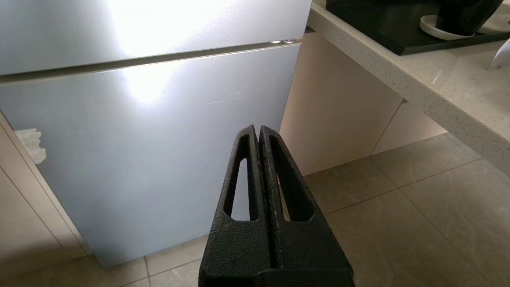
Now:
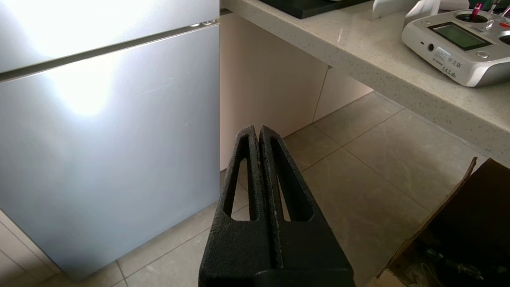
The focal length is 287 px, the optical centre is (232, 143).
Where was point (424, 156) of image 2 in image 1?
[496, 219]
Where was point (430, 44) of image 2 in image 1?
out of view
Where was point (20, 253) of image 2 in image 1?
[61, 230]
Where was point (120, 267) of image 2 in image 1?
[147, 264]
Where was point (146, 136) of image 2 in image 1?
[200, 145]
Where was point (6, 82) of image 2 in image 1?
[81, 75]
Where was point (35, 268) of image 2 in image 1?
[70, 246]
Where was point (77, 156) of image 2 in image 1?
[130, 154]
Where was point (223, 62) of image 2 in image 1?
[293, 81]
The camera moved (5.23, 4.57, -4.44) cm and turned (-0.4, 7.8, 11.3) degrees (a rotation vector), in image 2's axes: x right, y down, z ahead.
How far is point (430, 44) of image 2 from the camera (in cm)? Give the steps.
Match in image 1: out of view, so can't triangulate
Depth ~ 45.7 cm
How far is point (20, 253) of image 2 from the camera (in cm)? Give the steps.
Match in image 1: (61, 230)
Lens distortion: small
With the camera's turn undone = (61, 230) rotated by (0.4, -7.8, -11.3) degrees = (27, 275)
Shift in y = 275 - 253 = 22 px
Pixels from centre = 275 - 143 = 132 px
Depth = (focal length * move down - pixels from centre * move ahead) / shift = (287 * 4.57 - 132 * (-4.44)) / 22 = (1311.59 - (-586.08)) / 22 = 1897.67 / 22 = 86.3 cm
